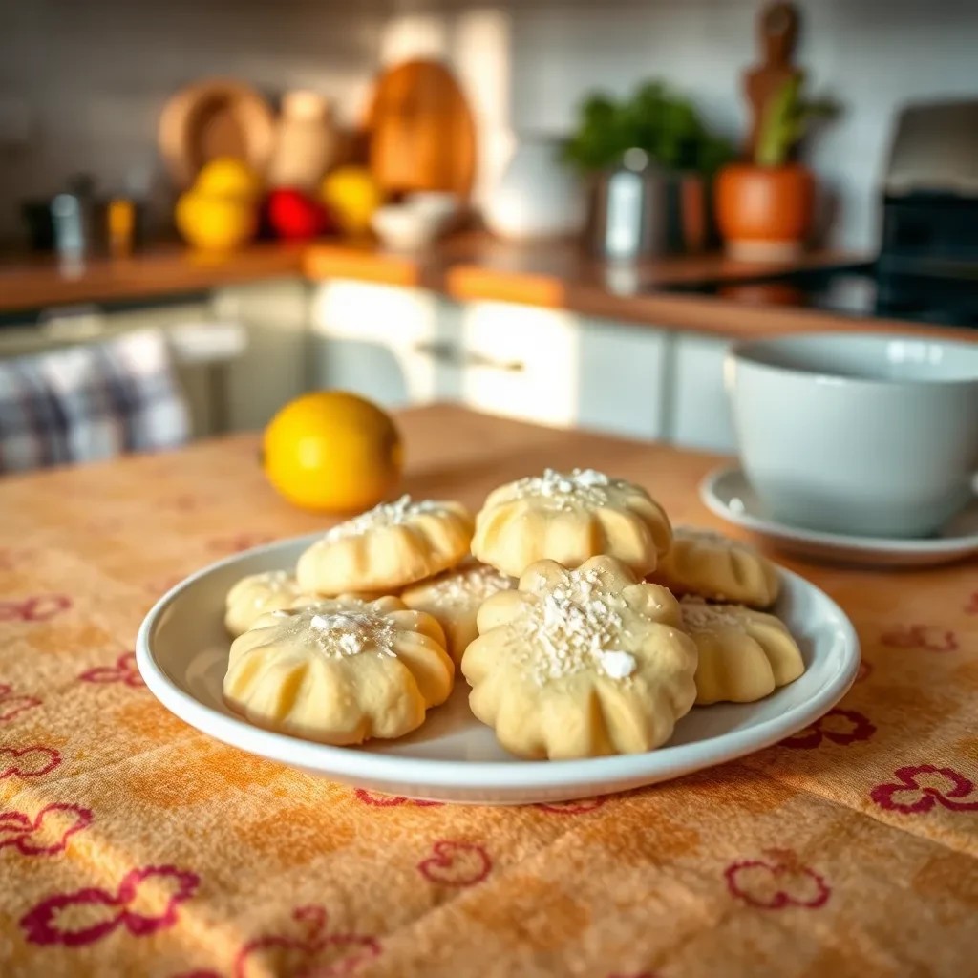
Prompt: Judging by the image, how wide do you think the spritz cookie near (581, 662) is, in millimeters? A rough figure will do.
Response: Roughly 56 millimeters

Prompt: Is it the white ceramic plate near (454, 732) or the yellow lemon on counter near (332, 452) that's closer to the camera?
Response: The white ceramic plate

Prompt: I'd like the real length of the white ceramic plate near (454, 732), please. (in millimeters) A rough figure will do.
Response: Roughly 208 millimeters

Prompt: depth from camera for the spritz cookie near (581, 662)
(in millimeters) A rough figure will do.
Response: Roughly 539 millimeters

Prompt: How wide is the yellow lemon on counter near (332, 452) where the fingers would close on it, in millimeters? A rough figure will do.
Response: Roughly 54 millimeters

